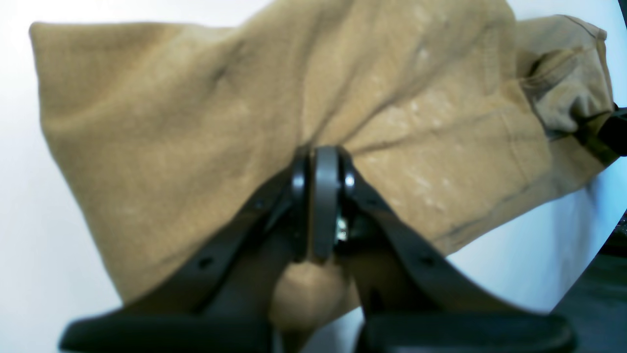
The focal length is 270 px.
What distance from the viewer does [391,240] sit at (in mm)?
71

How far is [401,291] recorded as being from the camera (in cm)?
6.5

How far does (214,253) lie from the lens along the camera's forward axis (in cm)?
6.7

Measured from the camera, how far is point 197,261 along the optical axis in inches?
2.54

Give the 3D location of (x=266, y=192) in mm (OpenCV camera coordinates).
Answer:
(-19, 5, 94)

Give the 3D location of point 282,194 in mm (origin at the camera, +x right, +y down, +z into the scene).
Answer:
(-13, 6, 95)

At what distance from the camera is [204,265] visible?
65mm

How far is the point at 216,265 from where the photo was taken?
0.063m

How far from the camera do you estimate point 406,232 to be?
2.96 inches

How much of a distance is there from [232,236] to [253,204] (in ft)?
0.057

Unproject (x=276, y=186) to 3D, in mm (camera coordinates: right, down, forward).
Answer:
(-15, 3, 97)

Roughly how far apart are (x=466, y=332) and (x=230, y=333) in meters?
0.036

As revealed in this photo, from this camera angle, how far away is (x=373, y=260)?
0.082 m

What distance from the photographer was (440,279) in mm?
60
